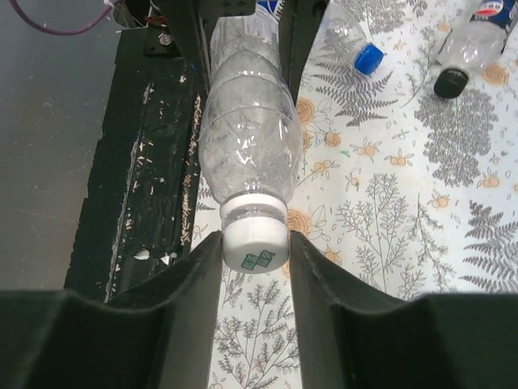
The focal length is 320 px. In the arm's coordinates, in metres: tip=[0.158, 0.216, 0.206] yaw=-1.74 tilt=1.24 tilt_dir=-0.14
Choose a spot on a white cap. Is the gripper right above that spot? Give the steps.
White cap: at (256, 242)
Where the gripper would land: (256, 238)
Error right in the image ≈ 0.001 m
Error up in the image ≈ -0.006 m
Image right, in the arm's axes = (cos(yaw), sin(yaw)) = (cos(-1.74), sin(-1.74)) = (-0.168, -0.986)
Image up, in the arm's axes = (-sin(yaw), cos(yaw)) = (0.986, -0.168)
Move = error right × image right + error up × image up = 0.001 × (-0.168, -0.986) + (-0.006) × (0.986, -0.168) = (-0.006, 0.000) m
Target = tip + move = (0.158, 0.216) + (-0.006, 0.000) = (0.152, 0.216) m
Distance to move = √((-0.006)² + 0.000²) = 0.006 m
Lined up (within 0.02 m)? 0.006 < 0.02, so yes
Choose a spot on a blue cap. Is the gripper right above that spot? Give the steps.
Blue cap: at (369, 58)
Where the gripper would land: (256, 238)
Error right in the image ≈ 0.111 m
Error up in the image ≈ 0.239 m
Image right, in the arm's axes = (cos(yaw), sin(yaw)) = (cos(-1.74), sin(-1.74)) = (-0.168, -0.986)
Image up, in the arm's axes = (-sin(yaw), cos(yaw)) = (0.986, -0.168)
Move = error right × image right + error up × image up = 0.111 × (-0.168, -0.986) + 0.239 × (0.986, -0.168) = (0.217, -0.150) m
Target = tip + move = (0.158, 0.216) + (0.217, -0.150) = (0.375, 0.066) m
Distance to move = √(0.217² + (-0.150)²) = 0.264 m
Lined up (within 0.02 m)? 0.264 ≥ 0.02, so no
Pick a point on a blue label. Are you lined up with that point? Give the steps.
Blue label: at (495, 14)
Where the gripper would land: (256, 238)
Error right in the image ≈ 0.240 m
Error up in the image ≈ 0.266 m
Image right, in the arm's axes = (cos(yaw), sin(yaw)) = (cos(-1.74), sin(-1.74)) = (-0.168, -0.986)
Image up, in the arm's axes = (-sin(yaw), cos(yaw)) = (0.986, -0.168)
Move = error right × image right + error up × image up = 0.240 × (-0.168, -0.986) + 0.266 × (0.986, -0.168) = (0.222, -0.281) m
Target = tip + move = (0.158, 0.216) + (0.222, -0.281) = (0.380, -0.065) m
Distance to move = √(0.222² + (-0.281)²) = 0.358 m
Lined up (within 0.02 m)? 0.358 ≥ 0.02, so no
